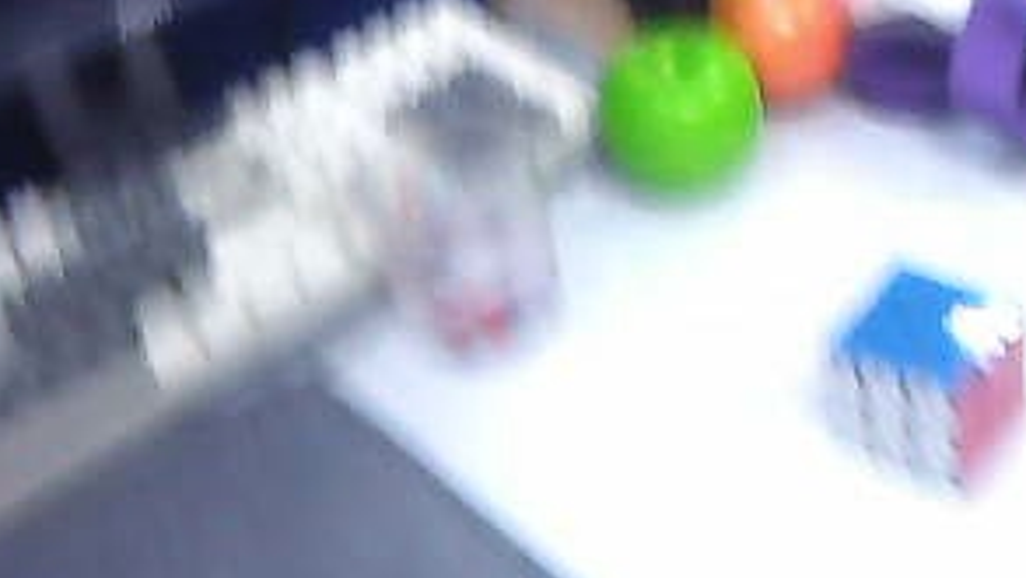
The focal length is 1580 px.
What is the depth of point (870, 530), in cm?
58.2
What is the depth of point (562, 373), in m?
0.679
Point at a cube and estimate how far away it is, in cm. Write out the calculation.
Location: (922, 390)
Edges: (835, 346), (1021, 409)
Span in the image = √((1021 − 835)² + (409 − 346)²) = 196 px
Physical span ≈ 7.5 cm
Distance from the camera = focal length × physical span / span in the image = 1580 × 7.5 / 196 = 60.5 cm
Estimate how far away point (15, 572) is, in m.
0.593
